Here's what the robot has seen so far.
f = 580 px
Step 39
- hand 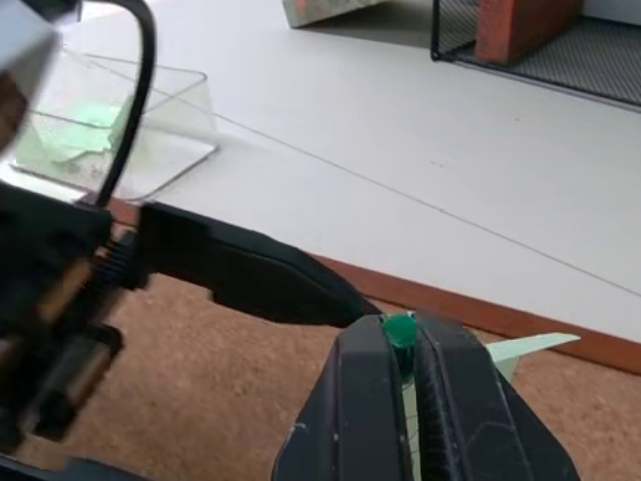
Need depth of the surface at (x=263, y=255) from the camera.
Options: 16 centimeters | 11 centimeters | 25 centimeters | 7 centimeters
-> 16 centimeters
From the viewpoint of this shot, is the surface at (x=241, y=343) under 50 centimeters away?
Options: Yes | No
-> Yes
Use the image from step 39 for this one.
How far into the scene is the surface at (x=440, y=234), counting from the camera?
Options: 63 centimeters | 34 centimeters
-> 34 centimeters
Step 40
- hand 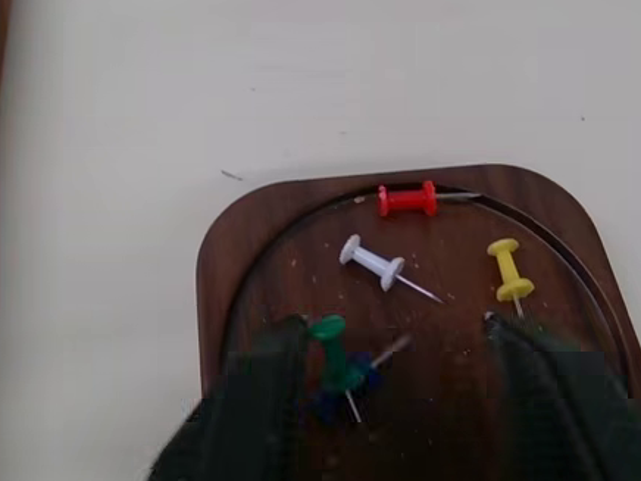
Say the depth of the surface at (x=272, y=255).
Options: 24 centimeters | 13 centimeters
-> 13 centimeters
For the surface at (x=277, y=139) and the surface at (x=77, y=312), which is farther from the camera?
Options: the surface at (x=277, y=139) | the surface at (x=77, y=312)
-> the surface at (x=277, y=139)
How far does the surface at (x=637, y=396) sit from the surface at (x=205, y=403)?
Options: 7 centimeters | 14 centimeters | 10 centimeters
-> 10 centimeters
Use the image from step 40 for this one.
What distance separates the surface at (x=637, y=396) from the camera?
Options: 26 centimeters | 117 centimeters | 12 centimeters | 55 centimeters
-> 12 centimeters
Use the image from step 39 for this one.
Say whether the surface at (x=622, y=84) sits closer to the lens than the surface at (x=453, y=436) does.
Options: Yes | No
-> No
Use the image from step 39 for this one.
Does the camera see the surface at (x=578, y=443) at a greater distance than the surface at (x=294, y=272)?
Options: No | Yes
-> Yes
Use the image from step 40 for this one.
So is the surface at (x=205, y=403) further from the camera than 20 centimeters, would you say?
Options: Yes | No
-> No
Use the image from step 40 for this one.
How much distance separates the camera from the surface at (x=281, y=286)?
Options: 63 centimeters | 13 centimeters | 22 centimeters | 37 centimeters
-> 13 centimeters
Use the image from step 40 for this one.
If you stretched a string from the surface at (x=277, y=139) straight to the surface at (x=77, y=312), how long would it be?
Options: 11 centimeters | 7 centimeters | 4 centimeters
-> 7 centimeters
